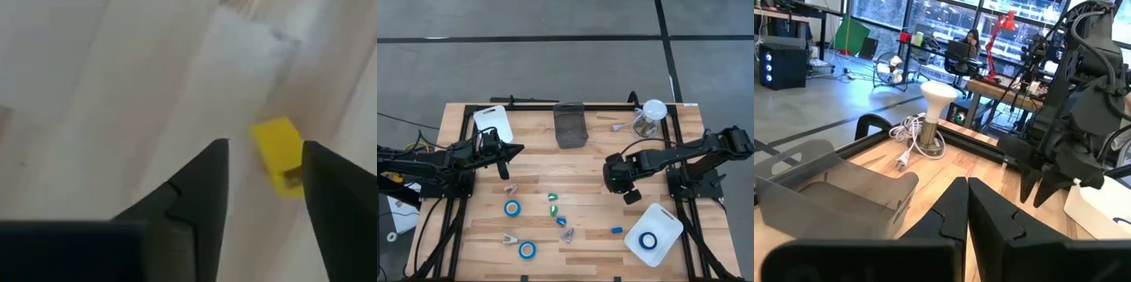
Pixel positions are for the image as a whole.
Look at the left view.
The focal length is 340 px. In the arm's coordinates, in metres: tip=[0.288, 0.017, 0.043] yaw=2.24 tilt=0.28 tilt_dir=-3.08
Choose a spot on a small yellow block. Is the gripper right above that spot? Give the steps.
Small yellow block: pixel (277, 155)
Spot straight below the gripper: (238, 119)
Gap right in the image ≈ 0.013 m
Gap up in the image ≈ -0.012 m
Image right, in the arm's axes = (cos(yaw), sin(yaw)) = (cos(2.24), sin(2.24)) = (-0.620, 0.784)
Image up, in the arm's axes = (-sin(yaw), cos(yaw)) = (-0.784, -0.620)
Move = gap right × image right + gap up × image up = 0.013 × (-0.620, 0.784) + (-0.012) × (-0.784, -0.620) = (0.001, 0.018) m
Target = tip + move = (0.288, 0.017) + (0.001, 0.018) = (0.289, 0.035) m
Distance to move = √(0.001² + 0.018²) = 0.018 m
Lined up (within 0.02 m)? 0.018 < 0.02, so yes
